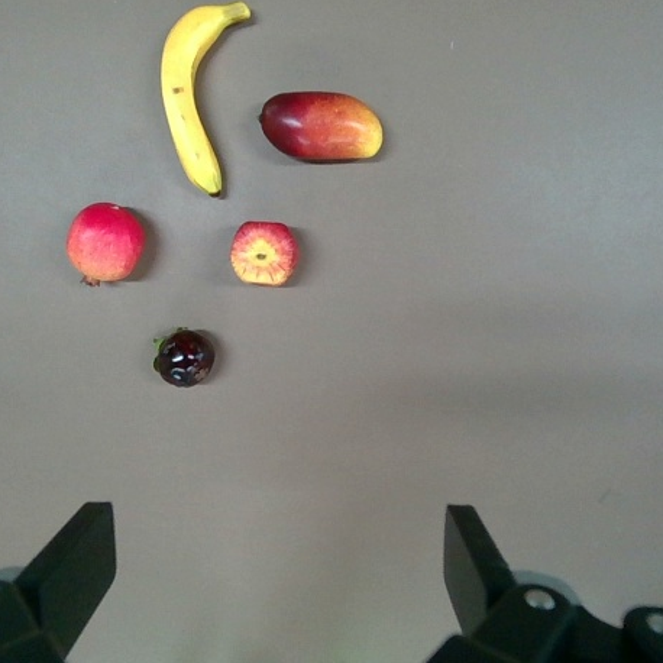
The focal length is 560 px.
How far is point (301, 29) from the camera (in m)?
0.575
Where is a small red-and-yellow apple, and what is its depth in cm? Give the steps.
Pixel: (262, 254)
Edges: (230, 254), (298, 254)
Apparent size = 298 - 230 = 68 px
True size ≈ 6.7 cm
Distance from the camera = focal length × true size / apparent size = 560 × 6.7 / 68 = 55.2 cm
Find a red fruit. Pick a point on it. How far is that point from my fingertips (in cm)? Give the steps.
Where the fingertips would meet: pixel (279, 533), depth ≈ 16.4 cm
Red fruit: pixel (104, 242), depth ≈ 54.5 cm
Ahead = object depth - fingertip depth = 54.5 - 16.4 = 38.1 cm
Right of the fingertips ≈ -19.4 cm
Down from the fingertips ≈ -14.0 cm
Total distance = √(ahead² + right² + down²) = √(38.1² + (-19.4)² + (-14.0)²) = 45.0 cm
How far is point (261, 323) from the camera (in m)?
0.622
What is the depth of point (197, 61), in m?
0.562
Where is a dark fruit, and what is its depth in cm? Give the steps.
Pixel: (186, 355)
Edges: (155, 356), (213, 360)
Apparent size = √((213 - 155)² + (360 - 356)²) = 58 px
True size ≈ 6.0 cm
Distance from the camera = focal length × true size / apparent size = 560 × 6.0 / 58 = 57.9 cm
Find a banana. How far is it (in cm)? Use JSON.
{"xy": [199, 29], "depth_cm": 54.8}
